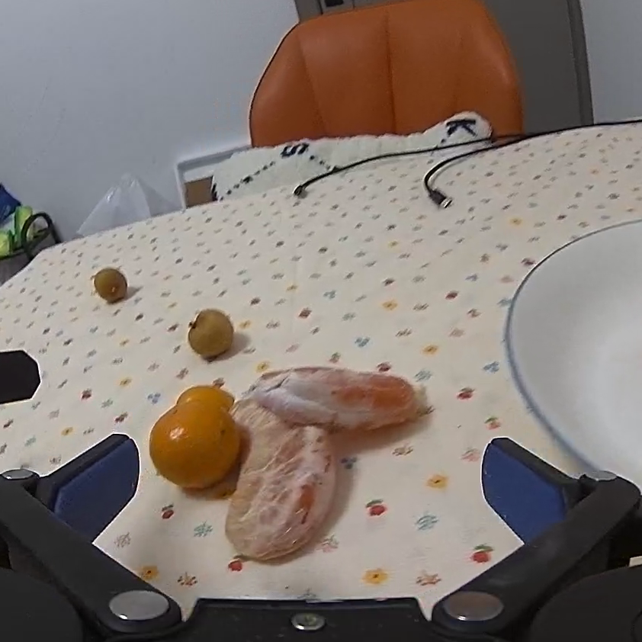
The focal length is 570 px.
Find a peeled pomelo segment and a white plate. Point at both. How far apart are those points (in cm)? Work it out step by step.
Peeled pomelo segment: at (335, 399), depth ≈ 22.3 cm
White plate: at (594, 357), depth ≈ 23.7 cm
Difference across the image ≈ 12.0 cm
Depth difference = 23.7 - 22.3 = 1.4 cm
Total distance = √(difference across the image² + depth difference²) = √(12.0² + 1.4²) = 12.1 cm
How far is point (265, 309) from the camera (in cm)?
36.5
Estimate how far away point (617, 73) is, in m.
1.403
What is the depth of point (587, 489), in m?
0.087
